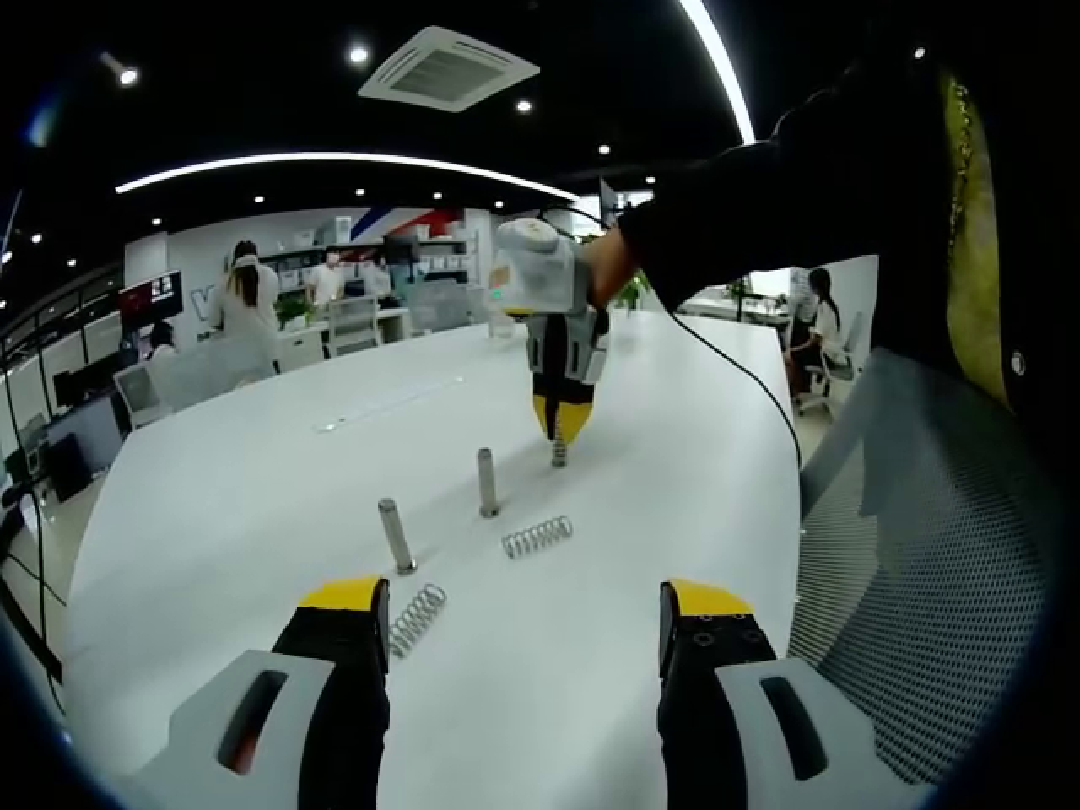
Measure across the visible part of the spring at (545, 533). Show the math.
Physical size: about 5.3 cm
Edge pixels: (505, 548), (571, 525)
Apparent size = sqrt((571 - 505)^2 + (548 - 525)^2) = 70 px
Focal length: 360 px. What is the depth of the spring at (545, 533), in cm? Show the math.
Depth = focal length * physical size / apparent size = 360 * 5.3 / 70 = 27.3 cm
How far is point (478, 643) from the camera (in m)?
0.173
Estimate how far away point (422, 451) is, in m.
0.402
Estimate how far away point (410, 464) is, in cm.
37.4
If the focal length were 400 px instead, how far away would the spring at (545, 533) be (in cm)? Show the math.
Depth = focal length * physical size / apparent size = 400 * 5.3 / 70 = 30.3 cm
